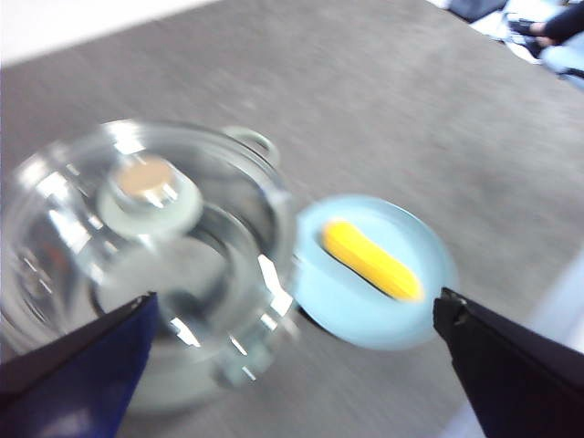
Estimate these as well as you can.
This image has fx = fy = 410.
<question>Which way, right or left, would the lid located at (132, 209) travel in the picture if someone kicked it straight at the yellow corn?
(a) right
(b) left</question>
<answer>(a) right</answer>
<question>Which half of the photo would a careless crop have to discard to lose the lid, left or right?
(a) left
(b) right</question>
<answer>(a) left</answer>
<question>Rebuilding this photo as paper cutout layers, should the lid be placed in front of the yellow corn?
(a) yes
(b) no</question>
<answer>(a) yes</answer>
